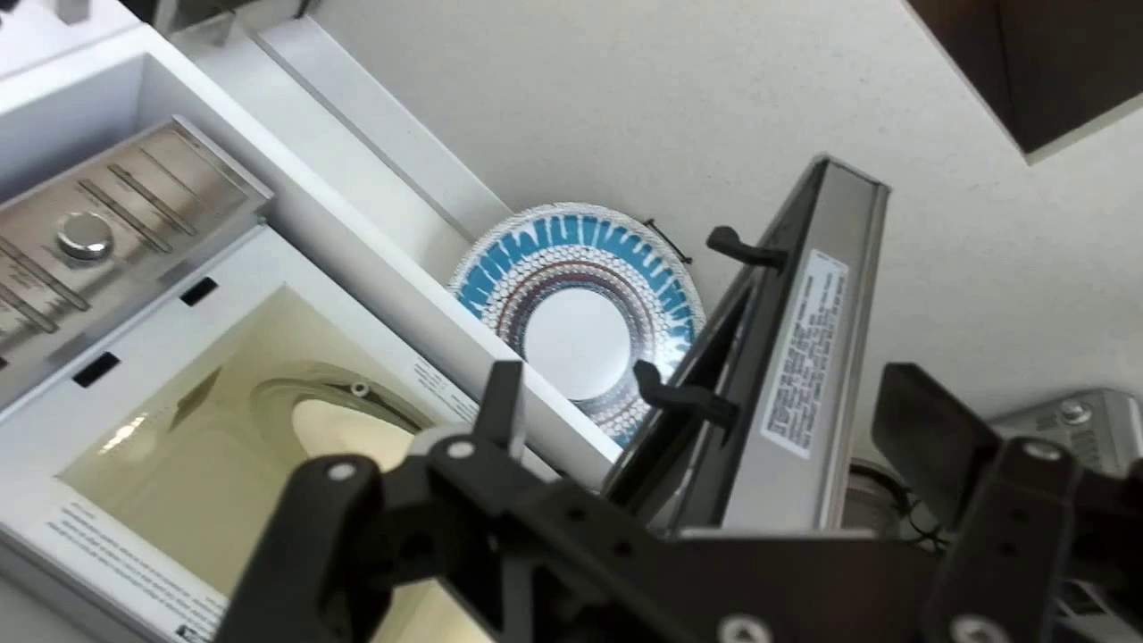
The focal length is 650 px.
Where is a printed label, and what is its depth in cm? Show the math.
Position in the image: (807, 342)
Edge pixels: (779, 347), (829, 357)
Apparent size = √((829 − 779)² + (357 − 347)²) = 51 px
Physical size ≈ 1.9 cm
Depth = focal length × physical size / apparent size = 650 × 1.9 / 51 = 24.2 cm
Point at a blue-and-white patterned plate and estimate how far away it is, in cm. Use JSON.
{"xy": [569, 279], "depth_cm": 99.5}
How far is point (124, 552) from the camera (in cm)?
38.7
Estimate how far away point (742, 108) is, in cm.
85.4
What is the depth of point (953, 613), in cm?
7.3
